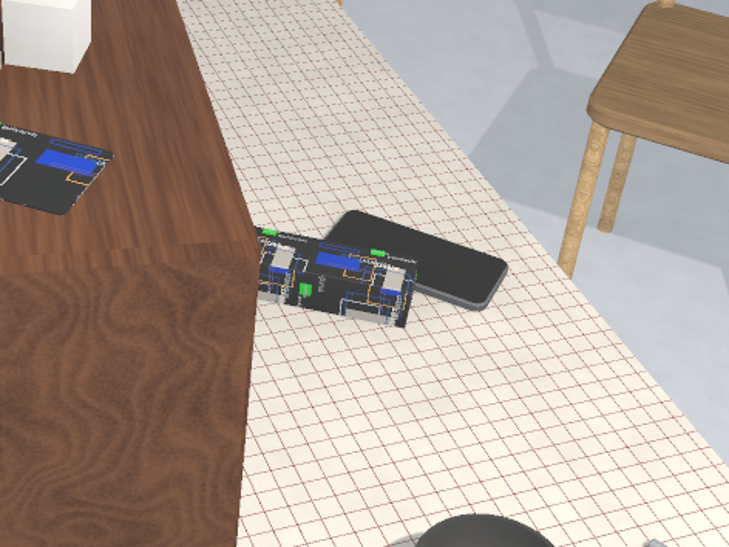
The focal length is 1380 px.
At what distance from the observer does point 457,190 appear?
4.053 feet

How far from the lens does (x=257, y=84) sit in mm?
1346

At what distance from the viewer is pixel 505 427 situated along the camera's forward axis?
99.9 centimetres

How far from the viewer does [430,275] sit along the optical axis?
3.667 ft

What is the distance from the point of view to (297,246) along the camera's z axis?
1081 mm

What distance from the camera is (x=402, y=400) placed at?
39.68 inches

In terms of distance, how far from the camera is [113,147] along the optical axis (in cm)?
62.4

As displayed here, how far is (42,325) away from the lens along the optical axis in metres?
0.563
